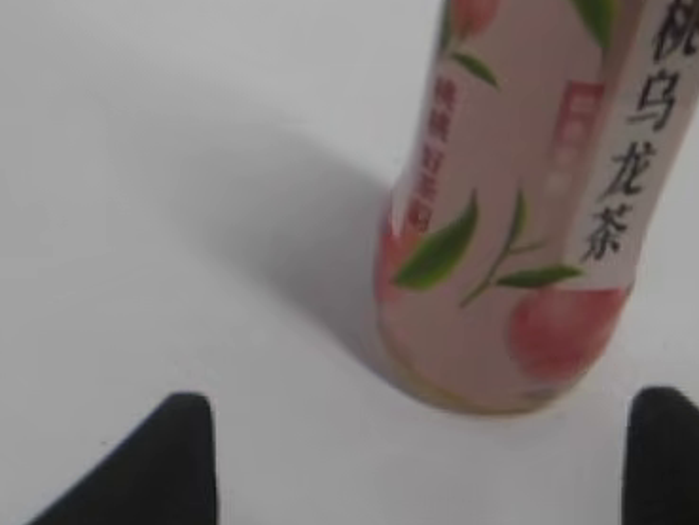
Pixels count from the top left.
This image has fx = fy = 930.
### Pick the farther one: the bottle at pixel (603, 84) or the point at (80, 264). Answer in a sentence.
The point at (80, 264) is more distant.

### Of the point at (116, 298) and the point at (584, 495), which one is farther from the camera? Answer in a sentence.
The point at (116, 298) is further.

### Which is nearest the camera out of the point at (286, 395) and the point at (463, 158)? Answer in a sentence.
The point at (463, 158) is closer.

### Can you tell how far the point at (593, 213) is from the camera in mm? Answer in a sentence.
Its depth is about 188 mm.

